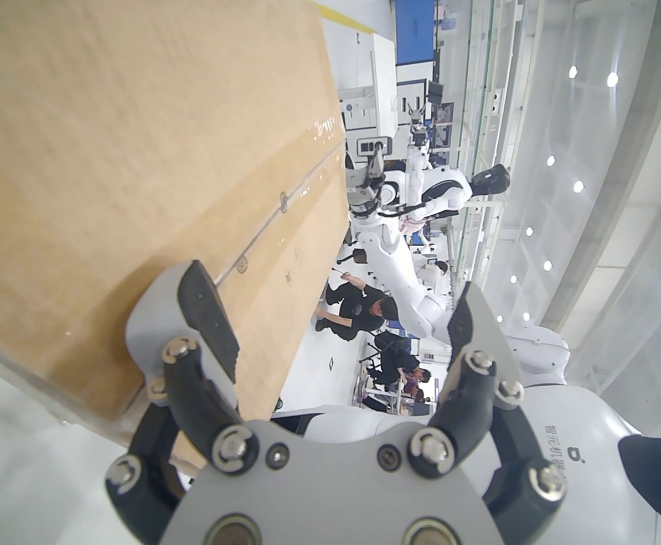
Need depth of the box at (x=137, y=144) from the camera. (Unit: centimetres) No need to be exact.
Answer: 9 cm
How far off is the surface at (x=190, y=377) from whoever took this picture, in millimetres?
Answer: 73 mm
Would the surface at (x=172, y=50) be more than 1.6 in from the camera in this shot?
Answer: yes
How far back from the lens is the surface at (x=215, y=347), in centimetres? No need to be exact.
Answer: 9 cm
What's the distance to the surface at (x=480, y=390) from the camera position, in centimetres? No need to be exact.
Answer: 7 cm
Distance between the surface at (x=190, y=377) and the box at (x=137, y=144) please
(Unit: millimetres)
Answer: 78 mm
